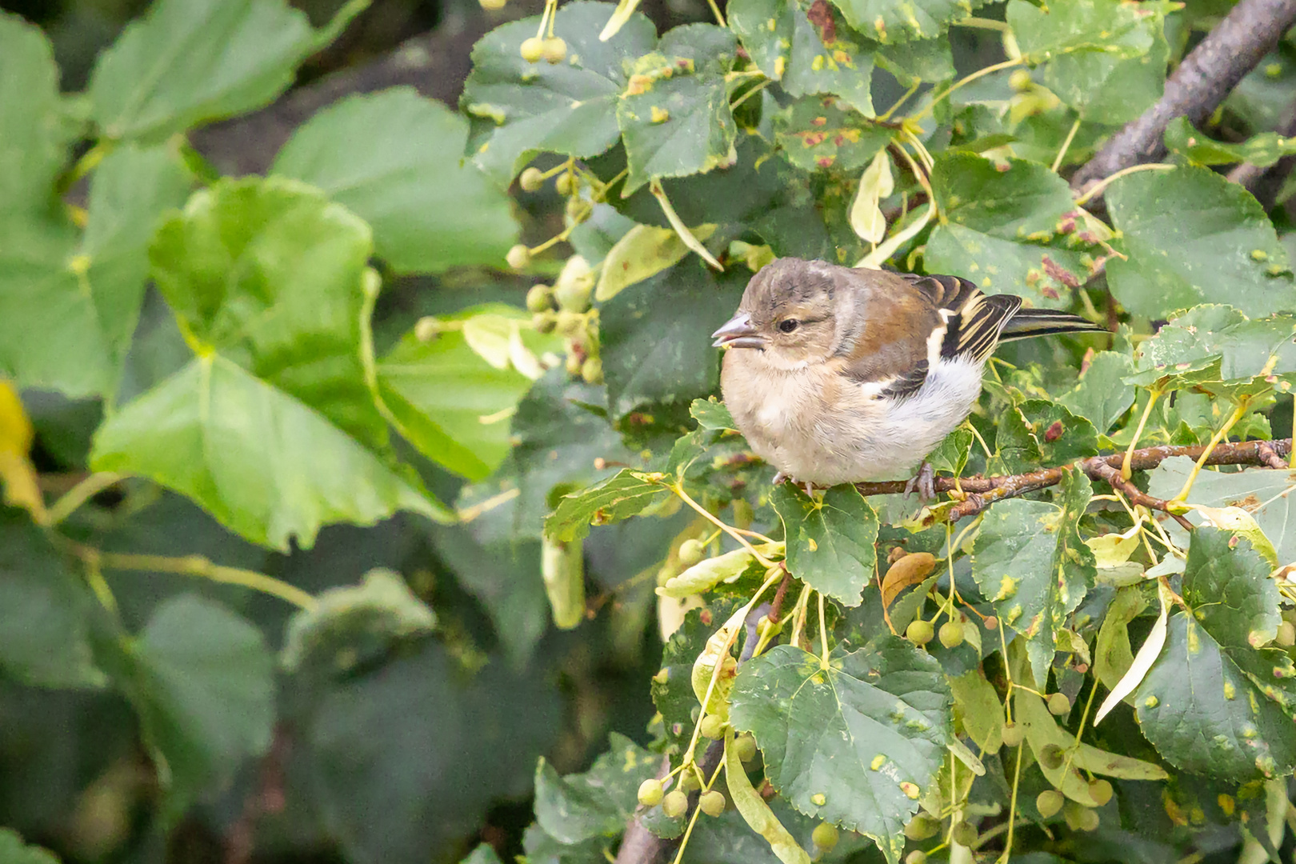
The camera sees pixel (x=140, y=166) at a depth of 26.2 inches.
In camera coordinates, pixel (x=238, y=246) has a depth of 24.1 inches.
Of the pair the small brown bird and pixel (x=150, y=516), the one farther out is pixel (x=150, y=516).
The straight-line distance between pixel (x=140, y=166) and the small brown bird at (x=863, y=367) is 13.9 inches.
